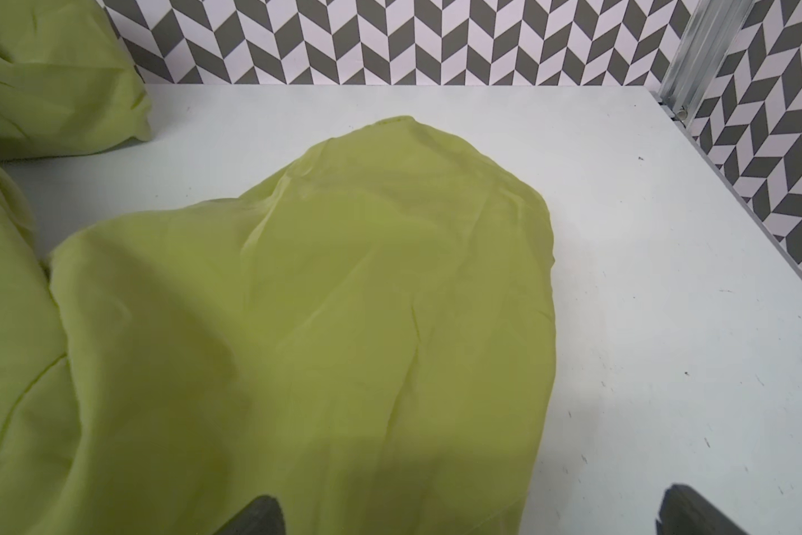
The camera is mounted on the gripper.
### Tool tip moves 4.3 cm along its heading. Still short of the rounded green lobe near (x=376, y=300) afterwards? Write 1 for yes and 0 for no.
1

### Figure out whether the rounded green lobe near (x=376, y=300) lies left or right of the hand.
From what I can see, left.

